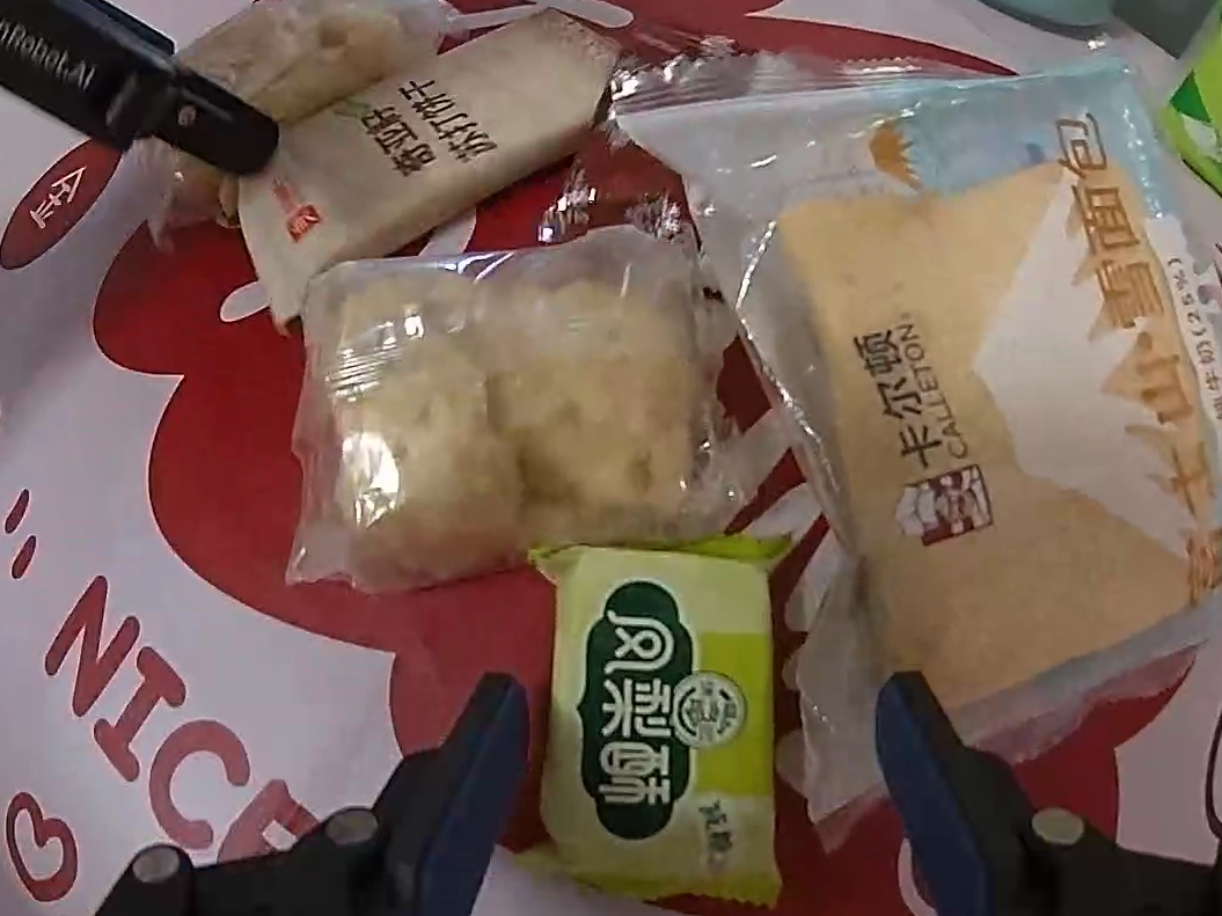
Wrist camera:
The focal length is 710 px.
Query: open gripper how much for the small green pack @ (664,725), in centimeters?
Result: Somewhere near 4 centimeters.
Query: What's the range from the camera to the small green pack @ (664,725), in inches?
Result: That's 5 inches.
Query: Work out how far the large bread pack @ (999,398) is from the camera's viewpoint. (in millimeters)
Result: That's 112 millimeters.
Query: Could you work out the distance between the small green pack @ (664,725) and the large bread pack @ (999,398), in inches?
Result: Somewhere around 3 inches.
